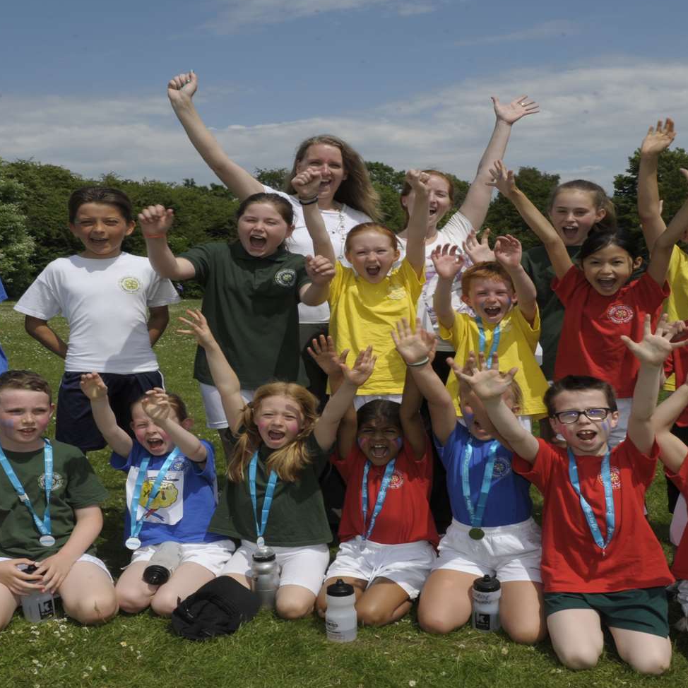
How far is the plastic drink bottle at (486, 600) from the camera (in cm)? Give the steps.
Edge pixels: (487, 574), (485, 631)
Real span ≈ 32.4 cm
Span in pixels = √((487 - 485)² + (631 - 574)²) = 57 px
Focal length ≈ 860 px
Depth = focal length × real span / span in pixels = 860 × 32.4 / 57 = 488.8 cm
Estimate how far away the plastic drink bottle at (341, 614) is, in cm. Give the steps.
Edge pixels: (339, 579), (342, 643)
Real span ≈ 35.5 cm
Span in pixels = √((342 - 339)² + (643 - 579)²) = 64 px
Depth = focal length × real span / span in pixels = 860 × 35.5 / 64 = 477.0 cm
